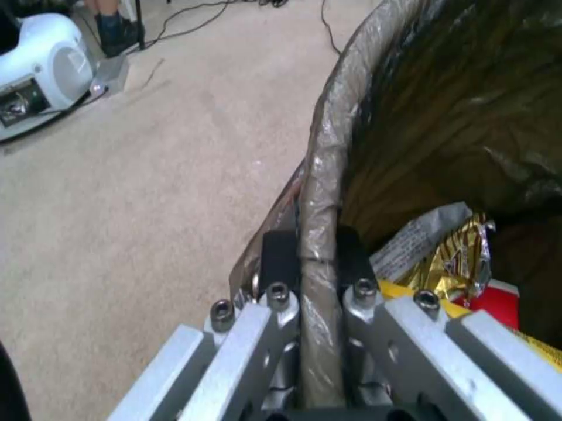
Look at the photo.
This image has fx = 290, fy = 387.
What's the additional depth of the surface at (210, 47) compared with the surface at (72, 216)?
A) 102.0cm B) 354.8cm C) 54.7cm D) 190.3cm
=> C)
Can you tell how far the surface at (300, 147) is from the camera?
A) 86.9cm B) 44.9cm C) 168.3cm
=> A)
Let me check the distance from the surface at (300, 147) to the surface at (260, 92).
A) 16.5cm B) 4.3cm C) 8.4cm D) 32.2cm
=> D)
